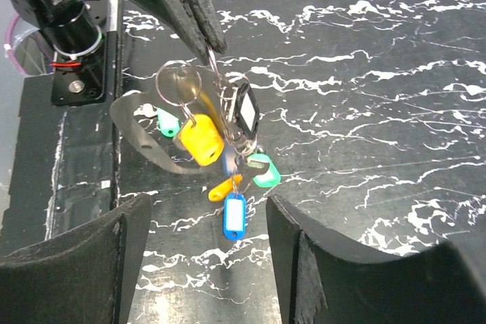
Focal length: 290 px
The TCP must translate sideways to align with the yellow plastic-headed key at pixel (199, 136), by 0.4 cm left.
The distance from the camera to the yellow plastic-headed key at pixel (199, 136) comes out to 15.5 cm.
